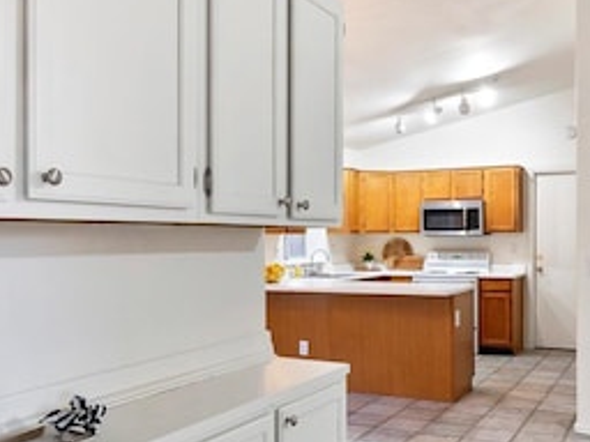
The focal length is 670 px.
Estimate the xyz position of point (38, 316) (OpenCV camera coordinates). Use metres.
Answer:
(-0.59, 0.22, 1.59)

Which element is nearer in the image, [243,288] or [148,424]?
[148,424]

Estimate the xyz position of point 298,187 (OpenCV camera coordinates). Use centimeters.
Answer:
(2, -10, 214)

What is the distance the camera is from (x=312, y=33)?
2.21m

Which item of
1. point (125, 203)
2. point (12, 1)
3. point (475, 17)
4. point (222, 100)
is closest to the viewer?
point (12, 1)

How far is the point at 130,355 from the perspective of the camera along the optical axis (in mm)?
1829

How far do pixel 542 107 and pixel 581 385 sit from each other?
419cm

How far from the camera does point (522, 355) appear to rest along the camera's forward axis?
23.1 feet

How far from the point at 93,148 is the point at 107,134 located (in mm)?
53

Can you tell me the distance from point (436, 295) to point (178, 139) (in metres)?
3.74

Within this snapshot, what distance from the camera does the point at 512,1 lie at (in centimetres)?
464

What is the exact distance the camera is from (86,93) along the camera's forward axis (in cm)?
142

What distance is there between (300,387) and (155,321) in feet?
1.49

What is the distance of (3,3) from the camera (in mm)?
1257

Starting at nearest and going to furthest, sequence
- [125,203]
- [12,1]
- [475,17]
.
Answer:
[12,1] → [125,203] → [475,17]

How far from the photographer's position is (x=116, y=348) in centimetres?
179

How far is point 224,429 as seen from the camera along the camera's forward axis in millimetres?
1596

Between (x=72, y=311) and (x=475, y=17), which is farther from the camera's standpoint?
(x=475, y=17)

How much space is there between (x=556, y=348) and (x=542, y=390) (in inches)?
83.1

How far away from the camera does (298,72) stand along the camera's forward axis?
2.14m

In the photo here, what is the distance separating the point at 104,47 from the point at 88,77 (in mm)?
88

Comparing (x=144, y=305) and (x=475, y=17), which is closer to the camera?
(x=144, y=305)

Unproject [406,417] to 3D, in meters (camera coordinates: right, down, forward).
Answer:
(0.81, 1.42, 4.68)
